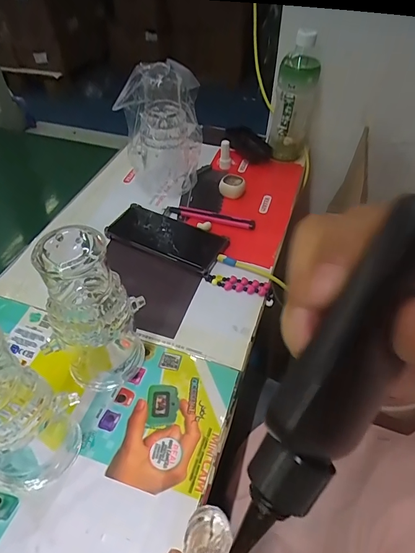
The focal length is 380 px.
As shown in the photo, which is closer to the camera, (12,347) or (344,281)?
(344,281)

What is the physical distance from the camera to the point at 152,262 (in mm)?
538

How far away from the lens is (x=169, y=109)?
568 millimetres

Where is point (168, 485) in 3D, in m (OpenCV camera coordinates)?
(-0.035, 0.185, 0.341)

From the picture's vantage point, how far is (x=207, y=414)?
0.383 m

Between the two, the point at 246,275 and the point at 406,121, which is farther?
the point at 406,121

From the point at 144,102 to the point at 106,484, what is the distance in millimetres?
467

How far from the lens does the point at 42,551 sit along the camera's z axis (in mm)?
307

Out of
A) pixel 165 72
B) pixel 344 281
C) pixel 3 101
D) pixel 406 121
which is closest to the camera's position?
pixel 344 281

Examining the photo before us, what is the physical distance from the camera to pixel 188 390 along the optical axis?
40.3 centimetres

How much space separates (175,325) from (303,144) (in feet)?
1.359

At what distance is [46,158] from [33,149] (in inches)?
1.27

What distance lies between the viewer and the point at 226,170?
673 mm

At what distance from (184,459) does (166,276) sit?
0.247 m

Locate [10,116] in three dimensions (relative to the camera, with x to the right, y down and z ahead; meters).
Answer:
(-0.439, -0.357, 0.858)

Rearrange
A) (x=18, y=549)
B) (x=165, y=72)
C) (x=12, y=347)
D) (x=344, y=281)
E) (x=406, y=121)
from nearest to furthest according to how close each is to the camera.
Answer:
(x=344, y=281)
(x=18, y=549)
(x=12, y=347)
(x=165, y=72)
(x=406, y=121)

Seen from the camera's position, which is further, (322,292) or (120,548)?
(120,548)

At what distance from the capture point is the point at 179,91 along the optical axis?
533 mm

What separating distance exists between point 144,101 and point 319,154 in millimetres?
415

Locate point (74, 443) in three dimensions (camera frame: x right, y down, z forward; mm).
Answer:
(-125, 158, 362)

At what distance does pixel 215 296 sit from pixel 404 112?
1.366 ft

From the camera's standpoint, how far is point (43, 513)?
324 mm

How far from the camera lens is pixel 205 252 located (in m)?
0.548
